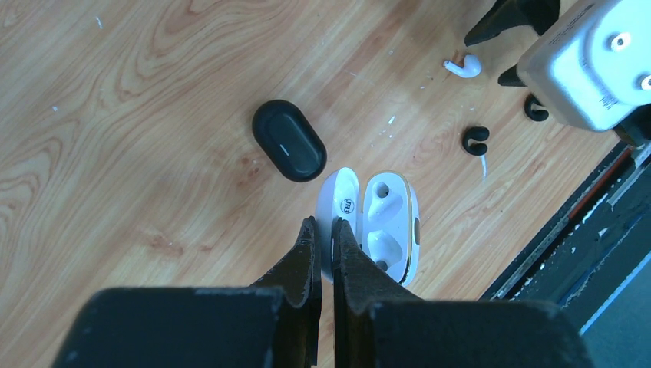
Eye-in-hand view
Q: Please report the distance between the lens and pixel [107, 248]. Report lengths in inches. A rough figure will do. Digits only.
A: 10
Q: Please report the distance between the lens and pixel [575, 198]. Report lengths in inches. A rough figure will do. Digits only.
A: 14
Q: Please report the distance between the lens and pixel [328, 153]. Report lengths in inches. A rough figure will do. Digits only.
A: 11
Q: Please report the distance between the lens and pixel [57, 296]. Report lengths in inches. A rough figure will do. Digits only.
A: 10
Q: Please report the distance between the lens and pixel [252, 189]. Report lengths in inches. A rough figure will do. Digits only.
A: 10
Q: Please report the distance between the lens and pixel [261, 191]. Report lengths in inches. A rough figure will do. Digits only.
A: 11
